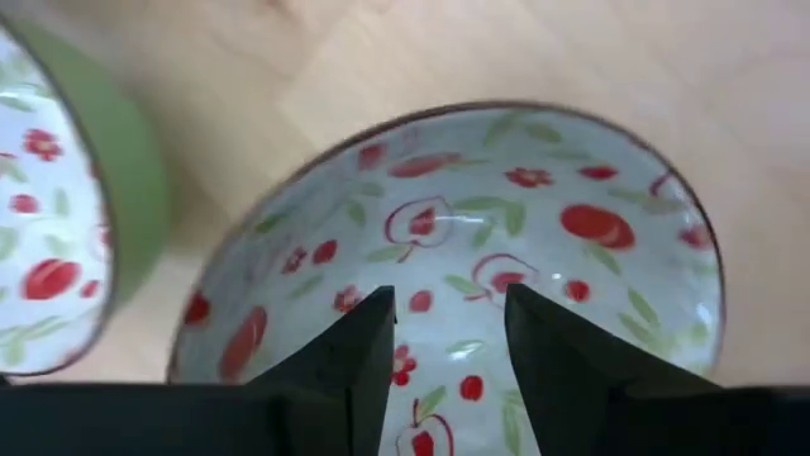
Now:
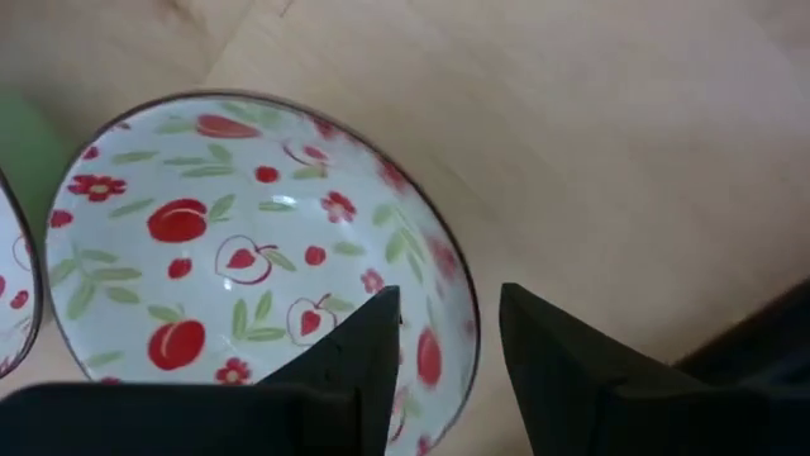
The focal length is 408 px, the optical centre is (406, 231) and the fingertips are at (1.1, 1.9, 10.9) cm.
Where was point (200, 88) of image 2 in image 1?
[290, 85]
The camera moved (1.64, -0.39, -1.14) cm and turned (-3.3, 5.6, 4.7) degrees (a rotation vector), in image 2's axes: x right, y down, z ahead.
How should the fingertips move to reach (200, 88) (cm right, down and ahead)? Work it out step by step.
Same point in image 1: (290, 85)
Lens distortion: small
Corrected for the turn = (290, 85) rotated by (3.3, -5.6, -4.7) degrees = (229, 65)
Parallax in x = 229 − 200 = 29 px
Pixels from centre = 229 − 406 = -177 px
Depth = (focal length × move right − pixels from centre × move ahead) / parallax = (408 × 1.64 − (-177) × (-1.14)) / 29 = (669.12 − 201.78) / 29 = 467.34 / 29 = 16.1 cm
Right of the camera = (x − centre x) × depth / focal length = (200 − 406) × 16.1 / 408 = -8.1 cm
Down from the camera = (y − centre y) × depth / focal length = (88 − 231) × 16.1 / 408 = -5.6 cm
From the fingertips = (right, down, depth) − fingertips = (-8.1, -5.6, 16.1) − (1.1, 1.9, 10.9) = (-9.2, -7.5, 5.2) cm
Between the fingers? no
